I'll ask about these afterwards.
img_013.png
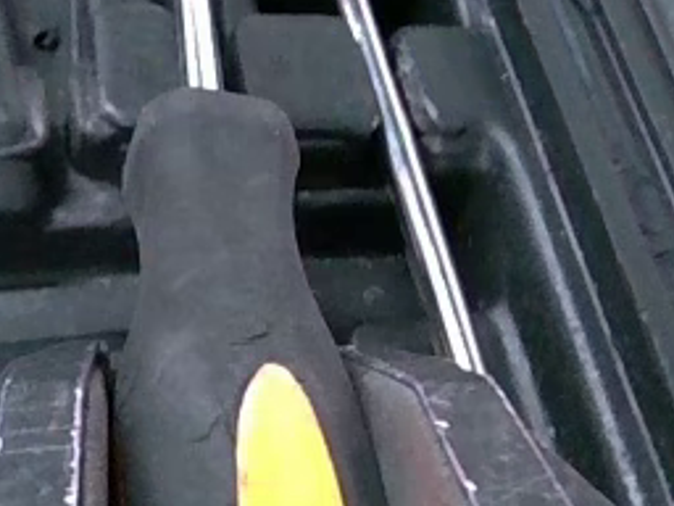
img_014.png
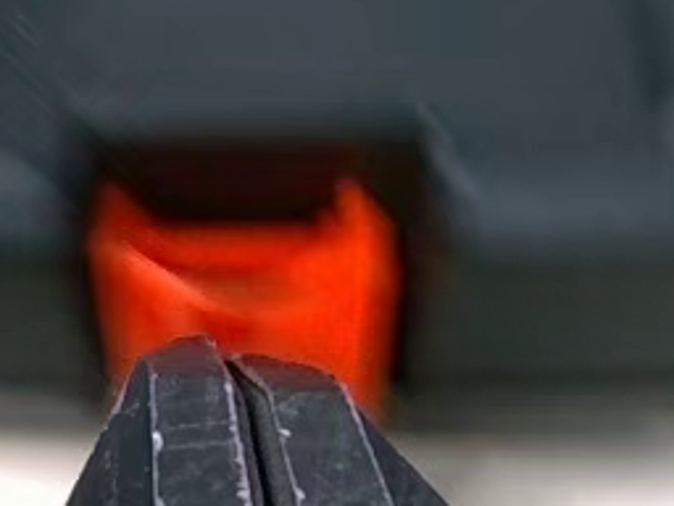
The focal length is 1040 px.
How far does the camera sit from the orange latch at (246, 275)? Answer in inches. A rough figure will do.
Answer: That's 4 inches.
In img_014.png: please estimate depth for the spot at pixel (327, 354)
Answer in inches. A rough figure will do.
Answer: Somewhere near 4 inches.
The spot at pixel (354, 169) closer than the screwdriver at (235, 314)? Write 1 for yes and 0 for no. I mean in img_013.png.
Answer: 0
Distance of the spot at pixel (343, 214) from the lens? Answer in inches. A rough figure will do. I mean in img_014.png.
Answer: 4 inches from the camera.
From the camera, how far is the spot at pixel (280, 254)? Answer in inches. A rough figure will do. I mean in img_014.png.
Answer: The spot at pixel (280, 254) sits about 4 inches away.
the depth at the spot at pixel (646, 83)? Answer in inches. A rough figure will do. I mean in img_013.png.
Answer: 6 inches or so.
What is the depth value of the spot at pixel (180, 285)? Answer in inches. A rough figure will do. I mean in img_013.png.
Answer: It's roughly 4 inches from the lens.
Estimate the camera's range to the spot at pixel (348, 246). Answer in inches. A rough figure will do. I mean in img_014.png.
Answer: Close to 4 inches.
